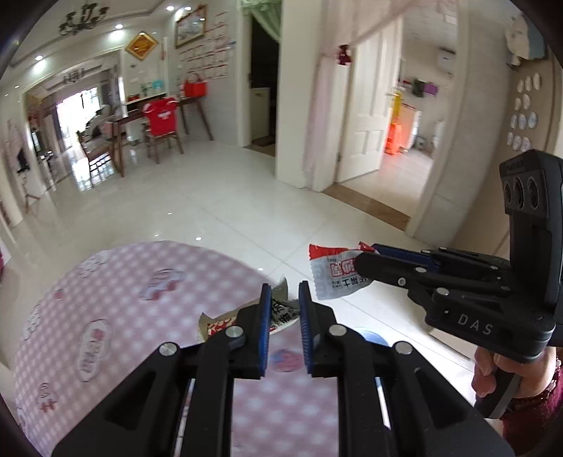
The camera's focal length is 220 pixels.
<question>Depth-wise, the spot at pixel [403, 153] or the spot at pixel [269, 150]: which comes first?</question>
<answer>spot at pixel [269, 150]</answer>
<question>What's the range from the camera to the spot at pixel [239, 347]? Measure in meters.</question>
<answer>0.07</answer>
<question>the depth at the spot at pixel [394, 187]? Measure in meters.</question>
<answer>1.99</answer>
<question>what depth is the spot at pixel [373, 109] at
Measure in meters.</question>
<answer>1.63</answer>
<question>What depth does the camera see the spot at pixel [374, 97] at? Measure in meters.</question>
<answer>1.55</answer>
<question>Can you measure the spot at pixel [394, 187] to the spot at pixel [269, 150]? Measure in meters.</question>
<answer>1.51</answer>
